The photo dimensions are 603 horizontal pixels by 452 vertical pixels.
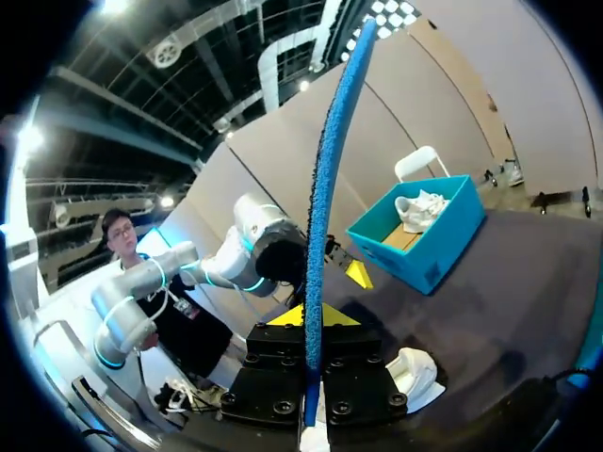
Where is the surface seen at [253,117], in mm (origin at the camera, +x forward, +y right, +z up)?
(5429, -1969, 3690)

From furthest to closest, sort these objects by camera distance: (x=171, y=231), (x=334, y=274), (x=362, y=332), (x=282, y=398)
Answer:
(x=171, y=231)
(x=334, y=274)
(x=362, y=332)
(x=282, y=398)

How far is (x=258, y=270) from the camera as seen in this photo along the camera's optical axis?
0.887 feet

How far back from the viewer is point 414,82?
4.423 ft

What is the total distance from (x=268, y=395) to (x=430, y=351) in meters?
0.37

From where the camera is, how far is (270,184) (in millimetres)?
1614

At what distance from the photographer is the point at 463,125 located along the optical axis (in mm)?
1403

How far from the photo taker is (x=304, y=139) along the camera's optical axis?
171.1 centimetres

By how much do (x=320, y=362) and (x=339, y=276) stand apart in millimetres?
725

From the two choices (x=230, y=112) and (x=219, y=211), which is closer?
(x=219, y=211)

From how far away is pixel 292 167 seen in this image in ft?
5.50

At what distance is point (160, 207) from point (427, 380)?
733.7 centimetres

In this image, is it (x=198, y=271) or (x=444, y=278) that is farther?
(x=198, y=271)

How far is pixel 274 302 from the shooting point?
200.2 cm

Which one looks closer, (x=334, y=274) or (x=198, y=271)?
(x=198, y=271)

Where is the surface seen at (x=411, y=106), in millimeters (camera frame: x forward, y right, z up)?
(1485, 936, 1213)

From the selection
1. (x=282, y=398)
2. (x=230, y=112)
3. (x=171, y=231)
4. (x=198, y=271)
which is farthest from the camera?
(x=230, y=112)

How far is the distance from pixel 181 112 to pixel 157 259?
5303 mm

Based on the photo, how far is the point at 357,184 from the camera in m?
1.87

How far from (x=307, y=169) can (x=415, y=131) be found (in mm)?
1138

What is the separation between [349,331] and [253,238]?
31.4 centimetres

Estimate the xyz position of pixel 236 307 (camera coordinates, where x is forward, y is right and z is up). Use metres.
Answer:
(1.903, -0.847, -0.815)

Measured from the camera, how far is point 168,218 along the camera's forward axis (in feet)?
5.67
